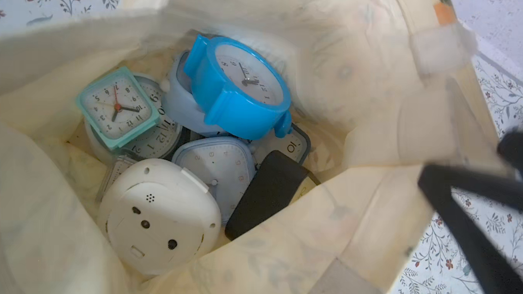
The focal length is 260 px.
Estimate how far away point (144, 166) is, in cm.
21.7
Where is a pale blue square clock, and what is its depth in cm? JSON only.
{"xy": [214, 168], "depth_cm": 26.6}
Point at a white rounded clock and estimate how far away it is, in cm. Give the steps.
Location: (158, 216)
Opposite edges: (128, 167), (188, 261)
Size in pixels = √((188 − 128)² + (261 − 167)²) = 112 px
Physical size ≈ 9.1 cm
Depth = focal length × physical size ÷ size in pixels = 260 × 9.1 ÷ 112 = 21.1 cm
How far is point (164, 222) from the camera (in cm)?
22.0
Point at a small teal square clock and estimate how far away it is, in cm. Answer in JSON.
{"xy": [118, 107], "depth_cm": 25.5}
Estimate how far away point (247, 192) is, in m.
0.26
